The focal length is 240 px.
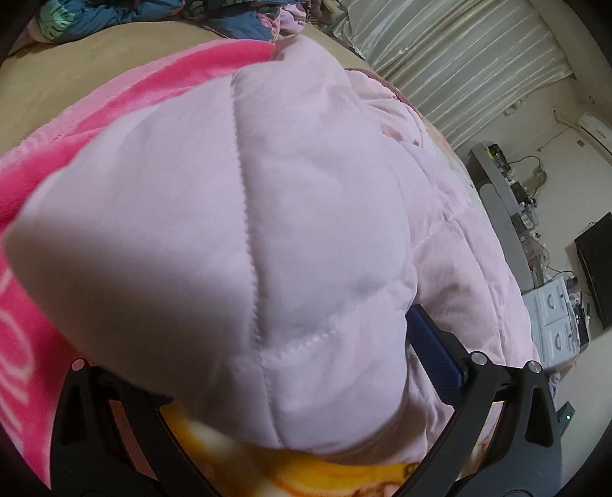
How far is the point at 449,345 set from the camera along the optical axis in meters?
0.072

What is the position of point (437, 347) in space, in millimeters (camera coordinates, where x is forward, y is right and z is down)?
(74, 51, 40)

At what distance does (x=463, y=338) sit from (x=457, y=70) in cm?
263.9

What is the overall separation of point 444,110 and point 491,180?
0.881 m

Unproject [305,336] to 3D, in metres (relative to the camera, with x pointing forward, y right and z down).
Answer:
(0.065, 0.000, 0.027)

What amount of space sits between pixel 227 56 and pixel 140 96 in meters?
0.142

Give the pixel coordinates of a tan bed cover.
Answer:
[77, 73]

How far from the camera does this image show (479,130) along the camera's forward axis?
183.4 centimetres

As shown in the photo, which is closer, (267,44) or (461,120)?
(267,44)

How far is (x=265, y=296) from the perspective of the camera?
62mm

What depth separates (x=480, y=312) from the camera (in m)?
0.092

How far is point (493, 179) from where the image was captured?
1.658m

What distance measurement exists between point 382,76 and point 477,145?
4.419 feet

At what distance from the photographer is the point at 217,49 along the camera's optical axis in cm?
21.5

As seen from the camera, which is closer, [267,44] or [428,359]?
[428,359]

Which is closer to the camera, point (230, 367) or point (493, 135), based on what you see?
point (230, 367)

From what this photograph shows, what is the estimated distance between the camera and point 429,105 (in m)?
1.893

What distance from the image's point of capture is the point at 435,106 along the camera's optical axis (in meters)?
1.871
